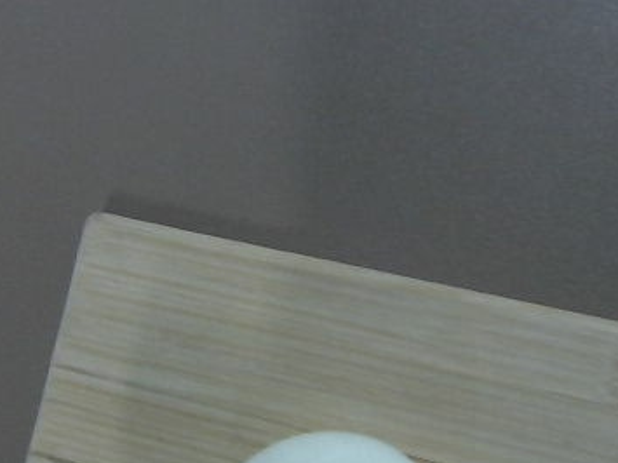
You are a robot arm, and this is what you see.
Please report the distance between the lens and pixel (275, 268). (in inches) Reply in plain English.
Around 8.0in.
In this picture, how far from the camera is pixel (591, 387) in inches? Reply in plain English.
It's about 7.1in away.
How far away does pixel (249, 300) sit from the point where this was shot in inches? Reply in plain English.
About 8.0in.
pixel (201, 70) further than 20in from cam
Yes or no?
no
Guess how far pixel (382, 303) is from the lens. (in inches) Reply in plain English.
Maybe 7.7in.
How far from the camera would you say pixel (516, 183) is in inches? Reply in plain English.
8.2in or so.
